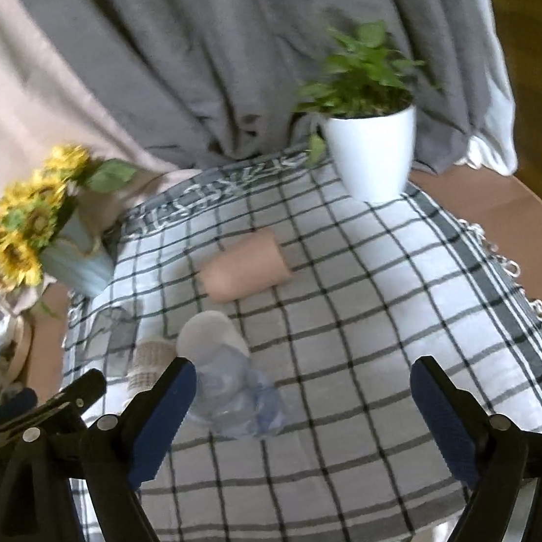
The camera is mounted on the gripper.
Trimming the image from the top edge downward, which of the pink cup seen at (247,268) or the bluish cup seen at (234,391) stays visible longer?
=> the bluish cup
Suppose a lens blur is added that grows stronger with distance from the camera. Which of the bluish cup seen at (234,391) or the pink cup seen at (247,268) would be less blurred?
=> the bluish cup
